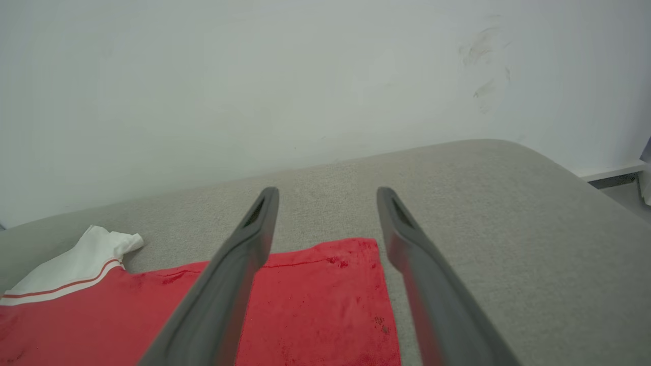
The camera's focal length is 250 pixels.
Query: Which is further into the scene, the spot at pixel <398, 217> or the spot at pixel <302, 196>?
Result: It would be the spot at pixel <302, 196>.
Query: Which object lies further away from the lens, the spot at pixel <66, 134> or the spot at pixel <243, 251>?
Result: That would be the spot at pixel <66, 134>.
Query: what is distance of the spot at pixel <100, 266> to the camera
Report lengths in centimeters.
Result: 29.4cm, roughly.
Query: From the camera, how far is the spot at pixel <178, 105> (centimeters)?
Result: The camera is 53.7cm from the spot at pixel <178, 105>.
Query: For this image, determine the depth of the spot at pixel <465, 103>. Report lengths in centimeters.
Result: I'd estimate 55.6cm.
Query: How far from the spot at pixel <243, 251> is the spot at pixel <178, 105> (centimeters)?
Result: ~57.6cm
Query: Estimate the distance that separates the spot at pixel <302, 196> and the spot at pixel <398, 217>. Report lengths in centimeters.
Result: The distance is about 27.1cm.
